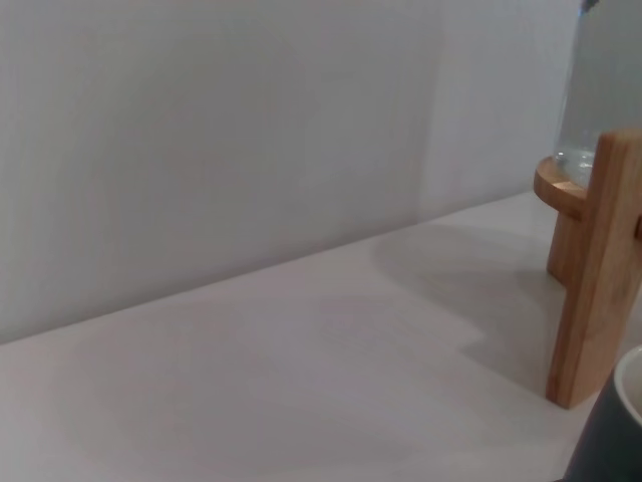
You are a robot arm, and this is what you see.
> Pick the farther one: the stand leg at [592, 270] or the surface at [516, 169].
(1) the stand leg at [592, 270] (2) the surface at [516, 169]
2
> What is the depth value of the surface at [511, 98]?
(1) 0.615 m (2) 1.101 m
1
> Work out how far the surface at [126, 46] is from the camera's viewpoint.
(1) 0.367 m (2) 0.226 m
1
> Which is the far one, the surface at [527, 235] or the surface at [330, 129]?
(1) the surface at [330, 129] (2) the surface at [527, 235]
2
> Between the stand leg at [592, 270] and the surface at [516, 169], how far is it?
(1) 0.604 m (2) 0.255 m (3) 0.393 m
3
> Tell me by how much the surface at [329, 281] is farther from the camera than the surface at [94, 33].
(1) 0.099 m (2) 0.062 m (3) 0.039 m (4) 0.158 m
1
